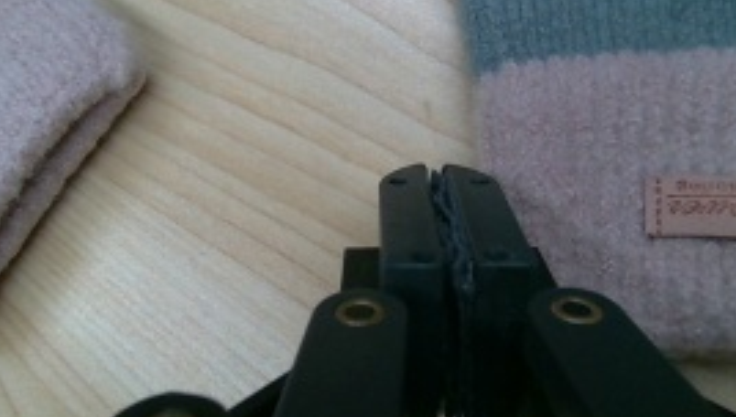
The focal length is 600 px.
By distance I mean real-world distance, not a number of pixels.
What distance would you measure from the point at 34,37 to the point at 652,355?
0.419ft

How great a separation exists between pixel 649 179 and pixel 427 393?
0.192ft

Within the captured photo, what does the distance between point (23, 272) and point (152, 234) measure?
0.100ft

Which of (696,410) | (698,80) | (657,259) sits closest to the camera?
(696,410)

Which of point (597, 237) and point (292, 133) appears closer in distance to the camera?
point (597, 237)

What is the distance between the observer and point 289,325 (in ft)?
0.40

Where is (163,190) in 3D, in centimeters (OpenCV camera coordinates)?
(-4.4, -0.4, 13.0)

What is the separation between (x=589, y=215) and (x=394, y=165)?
4.3cm

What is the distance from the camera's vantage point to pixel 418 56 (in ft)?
0.42

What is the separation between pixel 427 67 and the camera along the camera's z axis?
12.6 centimetres

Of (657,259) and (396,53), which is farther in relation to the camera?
(396,53)

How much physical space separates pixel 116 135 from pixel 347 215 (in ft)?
0.19

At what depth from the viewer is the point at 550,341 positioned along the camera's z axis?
6.5cm

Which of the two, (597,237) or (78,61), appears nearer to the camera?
(597,237)

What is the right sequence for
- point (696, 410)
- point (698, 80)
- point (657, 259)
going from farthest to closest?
point (698, 80), point (657, 259), point (696, 410)

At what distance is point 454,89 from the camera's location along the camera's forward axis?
124 millimetres

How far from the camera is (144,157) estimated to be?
13.3 centimetres

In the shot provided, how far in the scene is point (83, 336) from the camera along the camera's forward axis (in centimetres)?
12.7

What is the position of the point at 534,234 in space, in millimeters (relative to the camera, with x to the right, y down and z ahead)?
(26, 4, 94)

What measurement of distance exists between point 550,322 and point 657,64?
0.230 feet

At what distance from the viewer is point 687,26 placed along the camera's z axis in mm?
113

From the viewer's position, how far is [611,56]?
0.11 metres

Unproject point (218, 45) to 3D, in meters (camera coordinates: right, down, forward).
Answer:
(-0.034, -0.037, 0.135)
